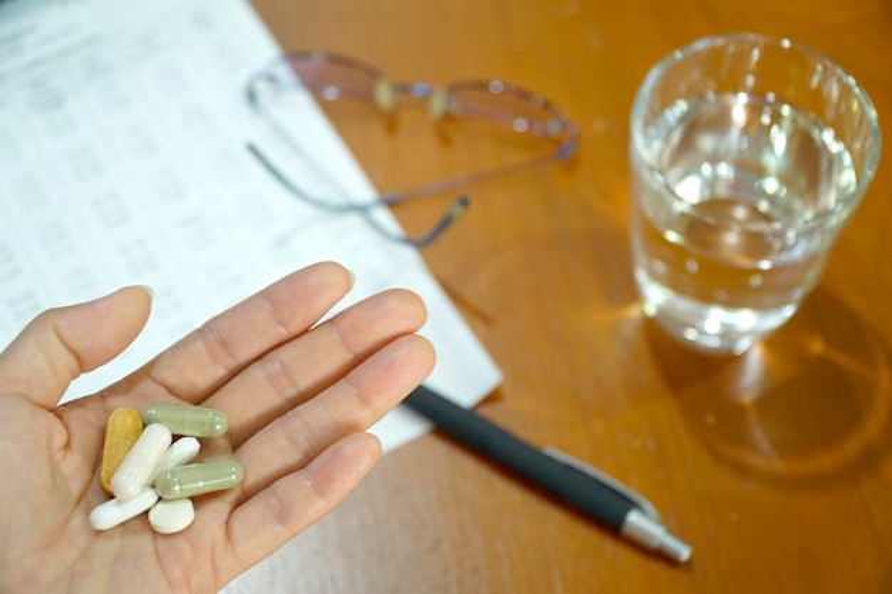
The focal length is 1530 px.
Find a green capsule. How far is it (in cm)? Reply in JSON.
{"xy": [188, 420], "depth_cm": 42.5}
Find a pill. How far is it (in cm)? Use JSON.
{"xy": [198, 479], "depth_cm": 41.5}
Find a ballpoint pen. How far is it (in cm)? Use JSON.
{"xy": [555, 475], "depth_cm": 44.6}
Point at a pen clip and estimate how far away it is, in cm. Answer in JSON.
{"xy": [606, 482], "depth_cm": 45.0}
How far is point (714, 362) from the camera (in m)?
0.48
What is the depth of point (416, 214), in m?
0.51
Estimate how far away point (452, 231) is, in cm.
50.5
